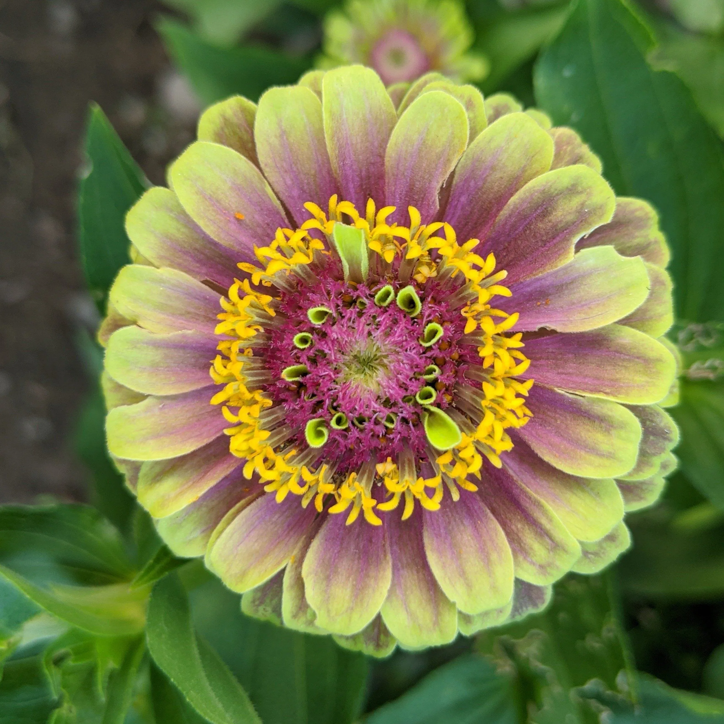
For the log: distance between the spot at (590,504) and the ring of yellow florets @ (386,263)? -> ~1.6 inches
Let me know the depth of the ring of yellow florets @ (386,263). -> Roughly 5.7 inches from the viewpoint.
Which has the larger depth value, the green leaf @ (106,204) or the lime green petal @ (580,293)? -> The green leaf, I'd say.
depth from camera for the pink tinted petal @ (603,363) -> It's 5.5 inches away.
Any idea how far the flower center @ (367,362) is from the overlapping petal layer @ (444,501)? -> My estimate is 0.8 inches.
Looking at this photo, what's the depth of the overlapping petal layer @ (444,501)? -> I'd estimate 5.7 inches.
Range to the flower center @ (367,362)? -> Roughly 5.7 inches.
